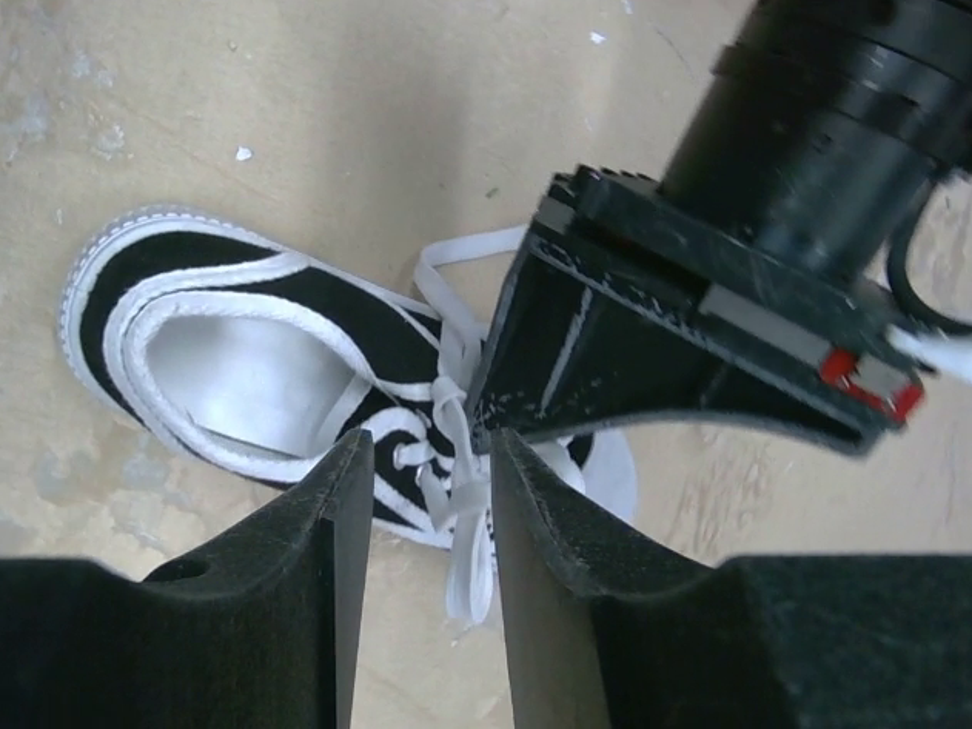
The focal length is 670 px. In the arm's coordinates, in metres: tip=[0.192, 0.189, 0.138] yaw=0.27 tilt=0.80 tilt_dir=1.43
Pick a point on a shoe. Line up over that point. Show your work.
Shoe: pixel (234, 352)
Where the gripper would land: (334, 371)
Offset right in the image ≈ -0.032 m
Offset up in the image ≈ 0.008 m
Image right, in the arm's axes = (cos(yaw), sin(yaw)) = (cos(0.27), sin(0.27)) = (0.964, 0.267)
Image up, in the arm's axes = (-sin(yaw), cos(yaw)) = (-0.267, 0.964)
Move = offset right · image right + offset up · image up = -0.032 · (0.964, 0.267) + 0.008 · (-0.267, 0.964) = (-0.033, -0.001) m
New position = tip + move = (0.192, 0.189) + (-0.033, -0.001) = (0.159, 0.188) m
Distance to move = √((-0.033)² + (-0.001)²) = 0.033 m
Lined up to begin with (within 0.02 m)? 0.033 ≥ 0.02, so no
